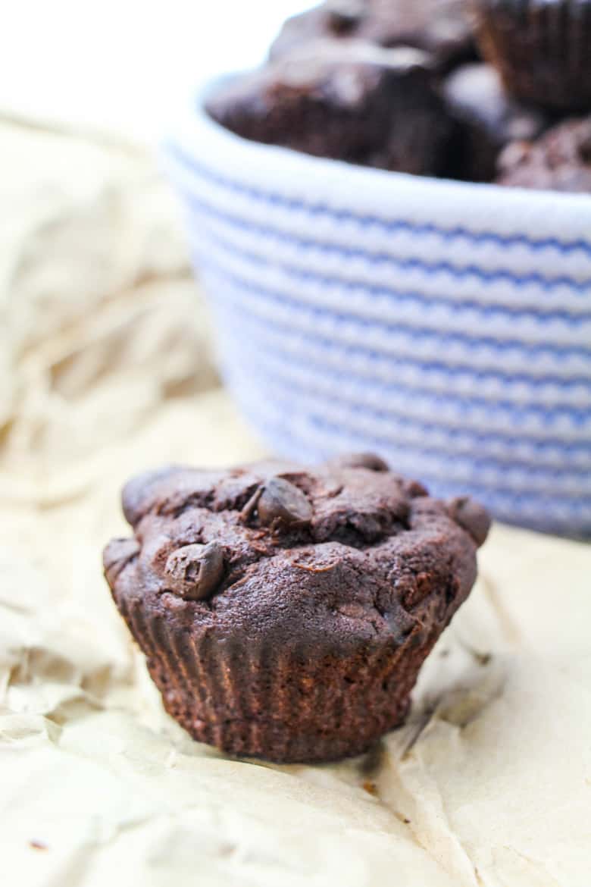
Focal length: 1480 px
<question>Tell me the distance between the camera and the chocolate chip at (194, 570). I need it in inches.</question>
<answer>10.1 inches from the camera.</answer>
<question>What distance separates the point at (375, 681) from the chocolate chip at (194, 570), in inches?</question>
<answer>About 1.6 inches, straight-line.</answer>
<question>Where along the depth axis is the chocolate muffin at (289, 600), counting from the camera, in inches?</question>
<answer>It's roughly 10.1 inches from the lens.</answer>
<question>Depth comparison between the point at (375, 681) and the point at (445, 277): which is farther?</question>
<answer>It's the point at (445, 277).</answer>
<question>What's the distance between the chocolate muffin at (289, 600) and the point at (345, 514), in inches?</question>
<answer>Straight line: 0.9 inches.</answer>
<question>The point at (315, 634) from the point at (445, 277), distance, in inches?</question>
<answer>Close to 4.1 inches.</answer>
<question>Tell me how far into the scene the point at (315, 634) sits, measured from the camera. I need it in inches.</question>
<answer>Approximately 10.1 inches.</answer>
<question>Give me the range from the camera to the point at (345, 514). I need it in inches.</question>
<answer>Around 10.7 inches.</answer>
